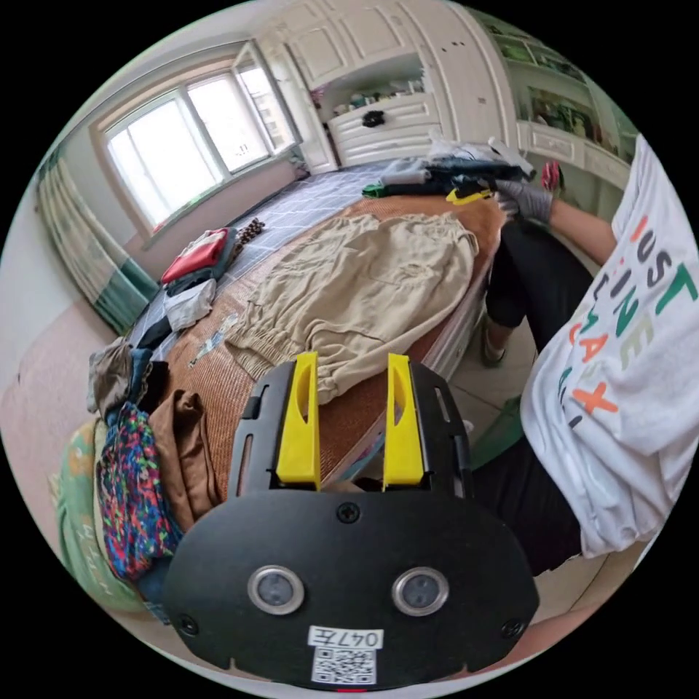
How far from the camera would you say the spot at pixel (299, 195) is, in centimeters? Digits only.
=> 152.6
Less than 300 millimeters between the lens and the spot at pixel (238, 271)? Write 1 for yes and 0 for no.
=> 0
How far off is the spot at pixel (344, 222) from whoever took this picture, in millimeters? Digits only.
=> 716
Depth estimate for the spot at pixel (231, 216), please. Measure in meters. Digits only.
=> 1.800
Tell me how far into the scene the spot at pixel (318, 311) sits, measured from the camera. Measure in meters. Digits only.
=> 0.373
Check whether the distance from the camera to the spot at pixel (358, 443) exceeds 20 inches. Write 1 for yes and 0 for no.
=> 0
